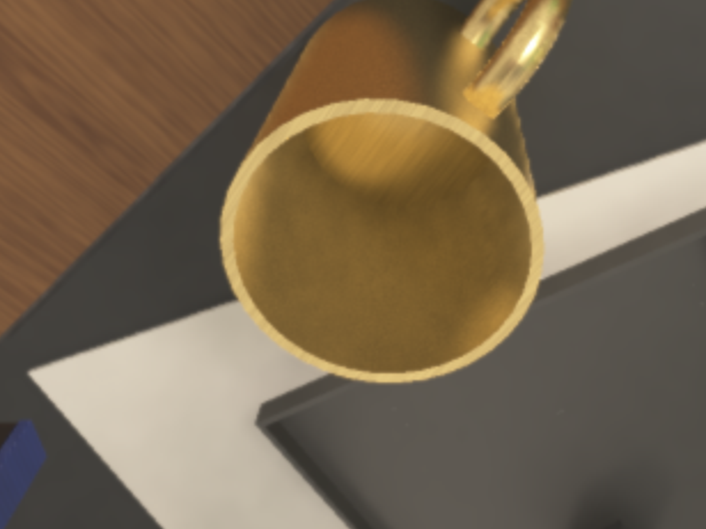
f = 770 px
**What's the distance to the tray located at (571, 461) from the camera position? A rough figure will do. Don't use digits.**
thirty-five centimetres

**Along the viewing direction, how far away is the spot at (232, 195)? A rough figure will do. Don't use digits.**
nineteen centimetres

**The mug located at (399, 195) is how far from the camera? A rough figure will do. Don't use digits.**
twenty-nine centimetres

**How far into the scene is the spot at (425, 383), counting from the camera? A rough figure will do. Don't use digits.**
thirty-three centimetres

